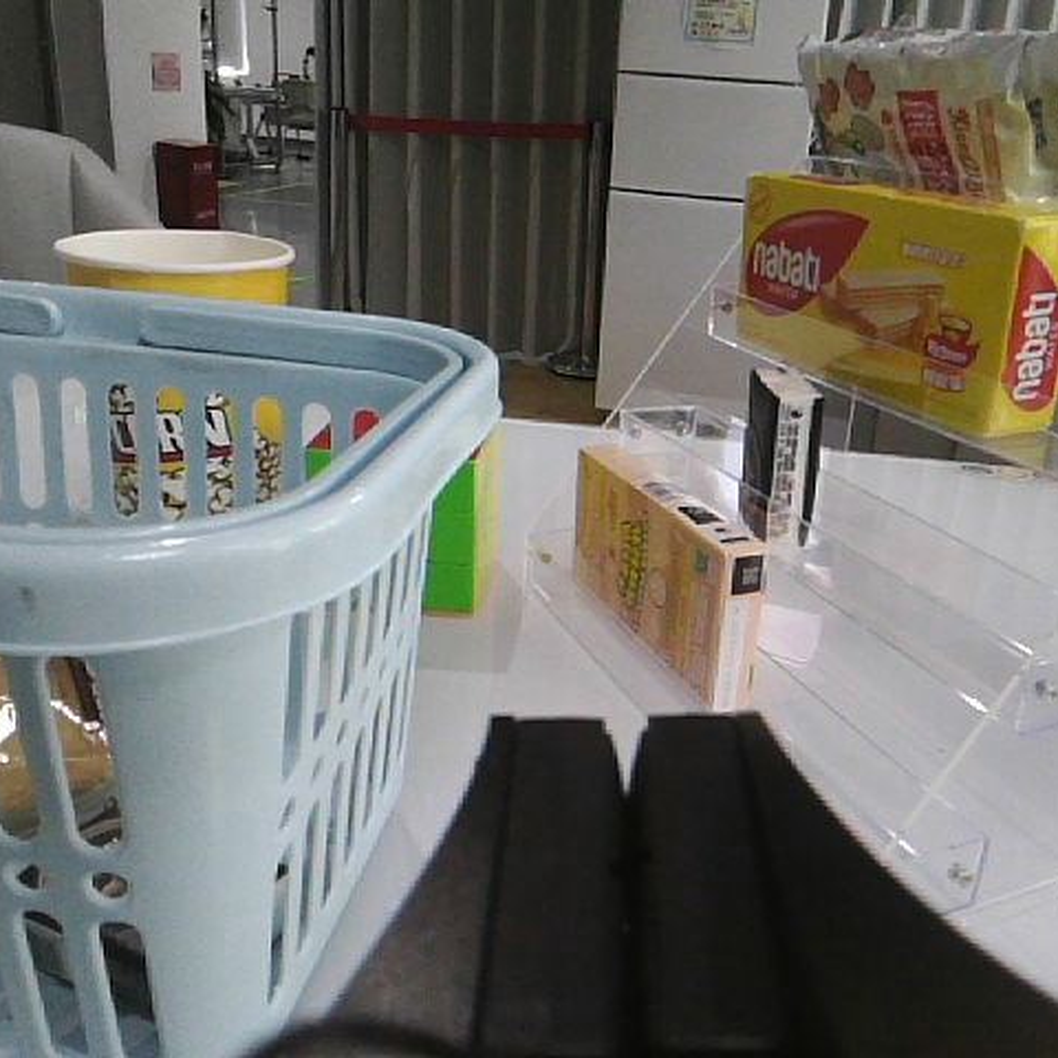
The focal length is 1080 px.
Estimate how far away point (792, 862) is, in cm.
8.5
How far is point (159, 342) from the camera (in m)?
0.41
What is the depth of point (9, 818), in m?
0.26
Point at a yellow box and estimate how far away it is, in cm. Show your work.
Position in the image: (933, 303)
Opposite edges: (893, 400), (920, 192)
Size in the image = √((920 − 893)² + (400 − 192)²) = 210 px
True size ≈ 9.1 cm
Distance = focal length × true size ÷ size in the image = 1080 × 9.1 ÷ 210 = 46.8 cm
